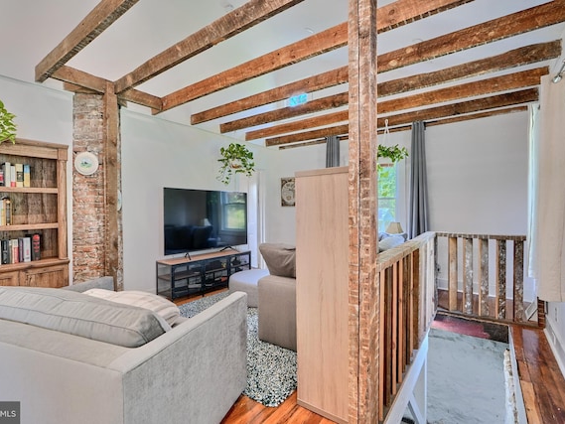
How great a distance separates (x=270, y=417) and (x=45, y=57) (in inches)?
141

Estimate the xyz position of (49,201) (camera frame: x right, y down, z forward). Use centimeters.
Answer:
(-261, -12, 309)

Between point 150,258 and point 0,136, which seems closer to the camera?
point 0,136

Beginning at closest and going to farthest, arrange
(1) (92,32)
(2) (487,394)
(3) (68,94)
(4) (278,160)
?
(1) (92,32), (2) (487,394), (3) (68,94), (4) (278,160)

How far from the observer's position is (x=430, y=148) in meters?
4.98

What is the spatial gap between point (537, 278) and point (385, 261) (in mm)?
1974

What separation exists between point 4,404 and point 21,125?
274 cm

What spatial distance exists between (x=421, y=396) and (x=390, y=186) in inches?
141

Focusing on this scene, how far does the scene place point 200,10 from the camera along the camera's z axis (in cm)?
279

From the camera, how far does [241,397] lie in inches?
76.0

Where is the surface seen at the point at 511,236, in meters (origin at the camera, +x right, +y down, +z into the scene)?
(2.57, 0.28, 3.36)

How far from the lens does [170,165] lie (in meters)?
4.29

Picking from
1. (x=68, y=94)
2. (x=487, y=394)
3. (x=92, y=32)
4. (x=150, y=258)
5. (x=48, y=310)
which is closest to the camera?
(x=48, y=310)

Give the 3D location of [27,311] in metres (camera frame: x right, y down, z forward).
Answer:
(-1.26, 0.49, 1.36)

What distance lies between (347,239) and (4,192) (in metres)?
3.32

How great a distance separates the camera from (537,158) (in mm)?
2876

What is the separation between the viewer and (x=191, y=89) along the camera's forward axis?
132 inches

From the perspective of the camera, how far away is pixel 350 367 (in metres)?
1.47

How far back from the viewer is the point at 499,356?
9.97ft

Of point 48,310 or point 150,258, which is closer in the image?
point 48,310

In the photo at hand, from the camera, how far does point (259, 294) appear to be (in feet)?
8.72

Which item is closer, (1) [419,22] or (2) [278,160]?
(1) [419,22]

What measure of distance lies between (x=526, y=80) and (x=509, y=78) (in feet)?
0.49
